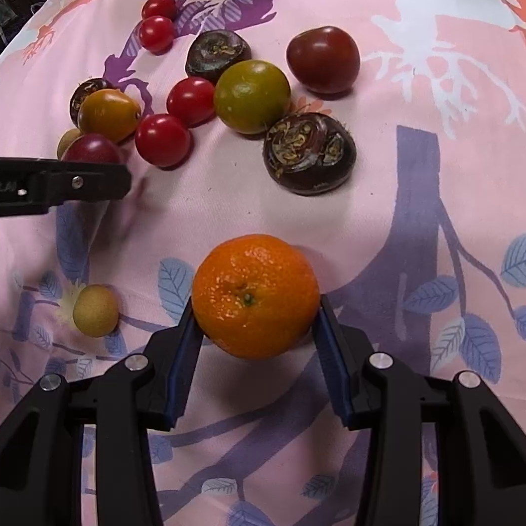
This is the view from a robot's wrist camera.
> The orange mandarin: how wide, in centimetres?
4.3 centimetres
